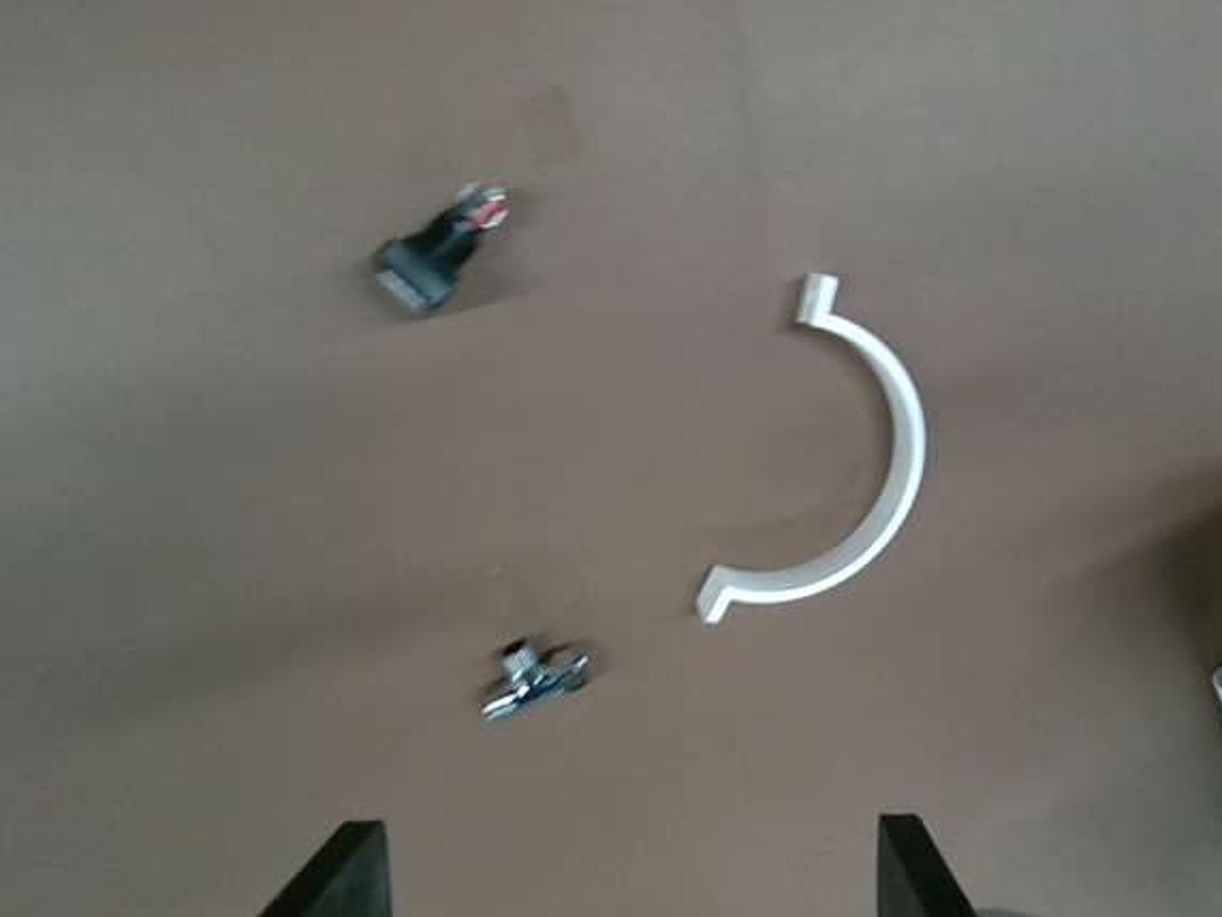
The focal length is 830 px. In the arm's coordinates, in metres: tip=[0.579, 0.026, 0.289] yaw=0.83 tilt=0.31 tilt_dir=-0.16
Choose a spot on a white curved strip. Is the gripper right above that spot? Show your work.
White curved strip: pixel (729, 586)
Where the gripper would land: (574, 456)
Gap right in the picture ≈ 0.084 m
Gap up in the picture ≈ -0.079 m
Picture right, in the arm's axes = (cos(yaw), sin(yaw)) = (cos(0.83), sin(0.83)) = (0.675, 0.738)
Picture up, in the arm's axes = (-sin(yaw), cos(yaw)) = (-0.738, 0.675)
Move = gap right * picture right + gap up * picture up = 0.084 * (0.675, 0.738) + (-0.079) * (-0.738, 0.675) = (0.115, 0.009) m
New position = tip + move = (0.579, 0.026) + (0.115, 0.009) = (0.694, 0.035) m
Length of the move = sqrt(0.115^2 + 0.009^2) = 0.115 m
Lined up (within 0.02 m)? 0.115 >= 0.02, so no
